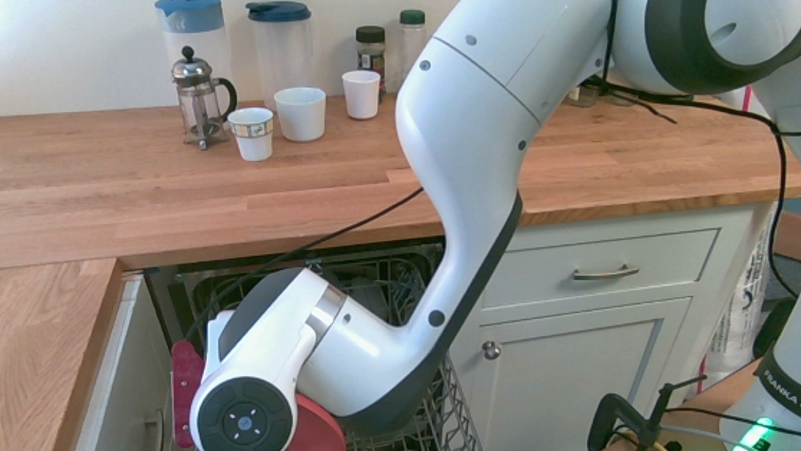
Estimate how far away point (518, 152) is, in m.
0.407
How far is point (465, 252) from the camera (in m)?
0.441
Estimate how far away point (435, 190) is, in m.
0.418
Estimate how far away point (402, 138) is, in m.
0.415
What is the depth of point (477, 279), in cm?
45.4
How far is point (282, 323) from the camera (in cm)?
46.0
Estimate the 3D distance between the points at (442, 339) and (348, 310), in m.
0.086
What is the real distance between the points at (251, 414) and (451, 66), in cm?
28.7
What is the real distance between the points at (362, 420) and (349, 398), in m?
0.025
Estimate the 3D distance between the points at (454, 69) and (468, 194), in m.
0.086
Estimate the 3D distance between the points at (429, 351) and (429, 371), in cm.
2.0
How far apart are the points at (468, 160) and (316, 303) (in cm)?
17.6
